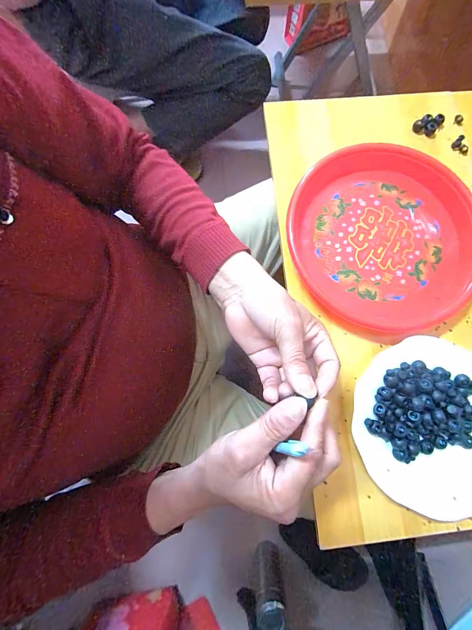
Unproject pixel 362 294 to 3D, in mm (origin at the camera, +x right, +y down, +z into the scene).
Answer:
(168, -28, 341)

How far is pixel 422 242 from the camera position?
1.136 ft

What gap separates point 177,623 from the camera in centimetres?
74.3

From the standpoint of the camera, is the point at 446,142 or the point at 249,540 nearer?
the point at 446,142

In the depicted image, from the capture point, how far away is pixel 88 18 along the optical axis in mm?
540

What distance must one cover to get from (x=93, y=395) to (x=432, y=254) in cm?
48.4

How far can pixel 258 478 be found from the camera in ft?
0.681

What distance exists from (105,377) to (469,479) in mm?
449

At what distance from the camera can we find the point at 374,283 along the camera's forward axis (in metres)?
0.341

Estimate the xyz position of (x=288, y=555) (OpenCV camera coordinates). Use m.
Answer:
(0.150, 0.658, 0.757)

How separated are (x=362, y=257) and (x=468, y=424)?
23.1 cm

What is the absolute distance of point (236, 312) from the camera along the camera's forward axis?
0.274 metres

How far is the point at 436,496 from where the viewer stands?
0.929 ft

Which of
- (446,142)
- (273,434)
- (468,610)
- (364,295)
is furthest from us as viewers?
(468,610)

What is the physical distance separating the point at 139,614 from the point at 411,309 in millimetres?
925

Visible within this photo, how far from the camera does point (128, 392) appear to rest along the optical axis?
0.377 metres

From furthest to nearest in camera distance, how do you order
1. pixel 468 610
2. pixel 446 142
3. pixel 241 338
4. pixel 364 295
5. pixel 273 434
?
pixel 468 610
pixel 446 142
pixel 364 295
pixel 241 338
pixel 273 434

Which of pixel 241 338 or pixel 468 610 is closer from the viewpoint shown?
pixel 241 338

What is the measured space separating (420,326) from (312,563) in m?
0.772

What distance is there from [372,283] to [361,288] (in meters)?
0.018

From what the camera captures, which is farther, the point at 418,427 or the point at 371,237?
the point at 371,237

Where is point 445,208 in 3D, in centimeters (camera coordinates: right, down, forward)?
(29.0, -14.9, 34.4)

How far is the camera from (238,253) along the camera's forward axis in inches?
11.07
